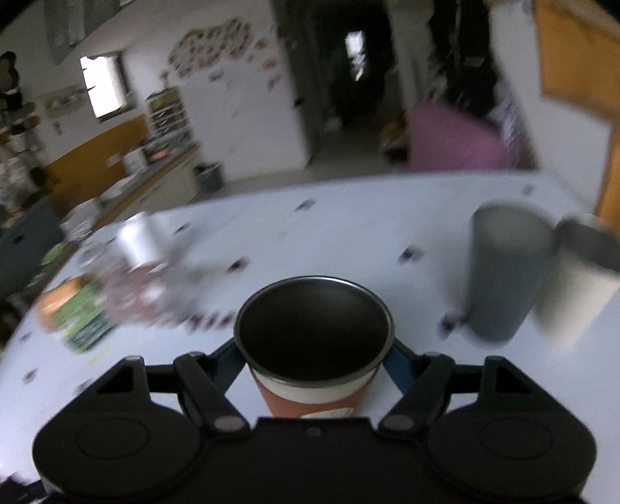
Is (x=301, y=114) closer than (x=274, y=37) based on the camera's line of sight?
No

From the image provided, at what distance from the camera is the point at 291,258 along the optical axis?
37.6 cm

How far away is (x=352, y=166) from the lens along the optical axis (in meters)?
2.509

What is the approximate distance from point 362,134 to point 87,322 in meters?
3.608

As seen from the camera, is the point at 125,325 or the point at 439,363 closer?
the point at 439,363

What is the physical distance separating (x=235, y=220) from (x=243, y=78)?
242.4 centimetres

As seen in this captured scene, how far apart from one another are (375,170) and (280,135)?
0.964m

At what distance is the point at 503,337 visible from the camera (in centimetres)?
21.1

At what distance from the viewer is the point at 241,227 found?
471 millimetres

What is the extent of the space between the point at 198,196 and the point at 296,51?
1836 millimetres

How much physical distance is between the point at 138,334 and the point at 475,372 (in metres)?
0.371

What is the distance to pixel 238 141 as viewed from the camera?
2.606m

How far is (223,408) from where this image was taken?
0.197 feet

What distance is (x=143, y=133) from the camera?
2412 mm

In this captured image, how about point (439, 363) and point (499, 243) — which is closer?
point (439, 363)

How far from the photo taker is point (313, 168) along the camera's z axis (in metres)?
2.648

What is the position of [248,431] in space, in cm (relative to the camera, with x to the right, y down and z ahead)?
(-1.4, 3.4, 5.3)

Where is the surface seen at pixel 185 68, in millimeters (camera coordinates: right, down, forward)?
(-1279, -1960, 2090)

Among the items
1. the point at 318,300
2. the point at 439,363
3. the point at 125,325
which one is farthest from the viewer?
the point at 125,325

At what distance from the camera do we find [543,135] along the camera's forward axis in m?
0.431

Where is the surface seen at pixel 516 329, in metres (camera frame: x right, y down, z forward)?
(0.177, 0.053, 0.207)

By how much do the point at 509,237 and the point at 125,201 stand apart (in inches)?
84.26

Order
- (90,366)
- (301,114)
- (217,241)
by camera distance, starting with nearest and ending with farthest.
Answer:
1. (90,366)
2. (217,241)
3. (301,114)
